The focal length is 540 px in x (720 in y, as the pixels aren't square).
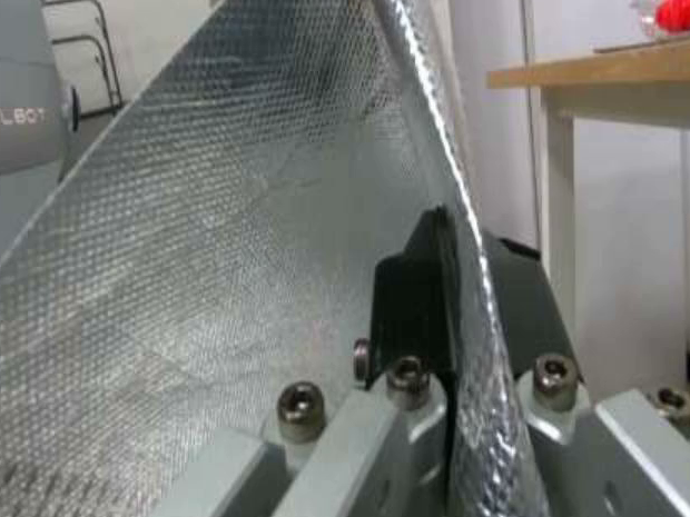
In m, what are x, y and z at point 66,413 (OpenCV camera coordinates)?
(-0.080, 0.033, 0.167)

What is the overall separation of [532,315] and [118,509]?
13.3 centimetres

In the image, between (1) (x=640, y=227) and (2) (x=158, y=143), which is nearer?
(2) (x=158, y=143)

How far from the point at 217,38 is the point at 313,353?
0.263ft

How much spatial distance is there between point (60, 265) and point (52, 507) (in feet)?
0.176

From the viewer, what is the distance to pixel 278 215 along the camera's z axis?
0.172 metres

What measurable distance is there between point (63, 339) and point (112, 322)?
13mm

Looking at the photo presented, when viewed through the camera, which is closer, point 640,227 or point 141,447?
point 141,447

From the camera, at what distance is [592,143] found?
1.239 metres

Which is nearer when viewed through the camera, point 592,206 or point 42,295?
point 42,295

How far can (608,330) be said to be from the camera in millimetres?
1339

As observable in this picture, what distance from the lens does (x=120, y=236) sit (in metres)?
0.161

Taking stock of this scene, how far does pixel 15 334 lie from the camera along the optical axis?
15.8cm

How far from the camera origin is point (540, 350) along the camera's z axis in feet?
0.323

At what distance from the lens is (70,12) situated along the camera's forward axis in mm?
2685

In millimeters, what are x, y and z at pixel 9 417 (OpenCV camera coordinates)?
(-92, 33, 161)

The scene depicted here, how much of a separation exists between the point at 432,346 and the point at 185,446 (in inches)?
4.08

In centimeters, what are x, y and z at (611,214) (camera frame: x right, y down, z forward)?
(66.4, -8.2, 127.8)

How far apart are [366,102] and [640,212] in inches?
52.90

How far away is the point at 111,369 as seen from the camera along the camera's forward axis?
0.554 ft

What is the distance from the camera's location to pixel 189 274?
17.0 centimetres
